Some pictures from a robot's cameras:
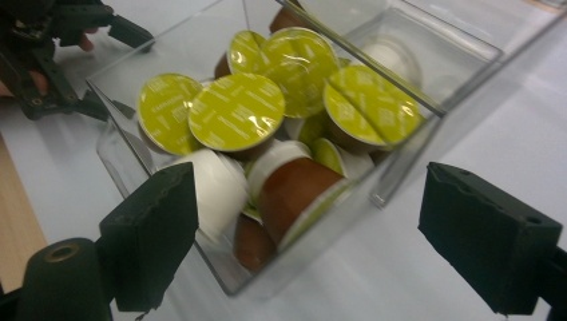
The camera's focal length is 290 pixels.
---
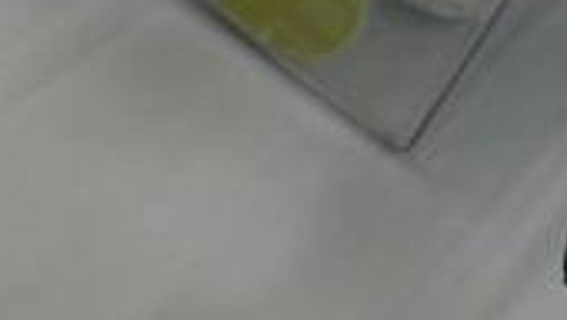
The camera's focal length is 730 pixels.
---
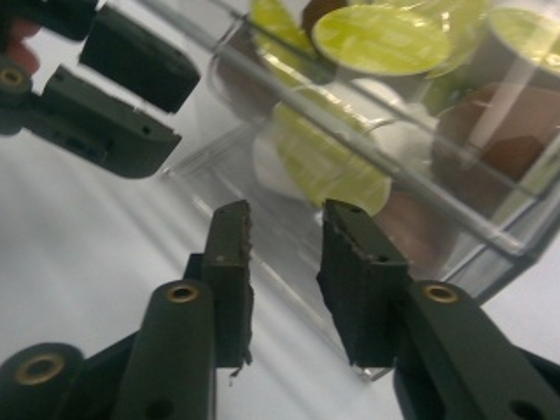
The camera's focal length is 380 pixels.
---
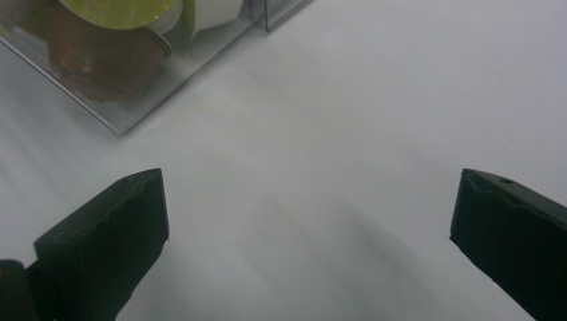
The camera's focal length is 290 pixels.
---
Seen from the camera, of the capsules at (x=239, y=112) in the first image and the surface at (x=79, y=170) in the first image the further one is the surface at (x=79, y=170) in the first image.
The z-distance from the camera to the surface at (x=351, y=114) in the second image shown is 180 mm.
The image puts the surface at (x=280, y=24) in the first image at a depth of 200 mm.
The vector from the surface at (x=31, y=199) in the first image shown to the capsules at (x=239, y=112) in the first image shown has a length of 207 mm.
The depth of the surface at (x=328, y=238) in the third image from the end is 161 mm.
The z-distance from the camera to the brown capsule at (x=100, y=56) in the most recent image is 118 mm.
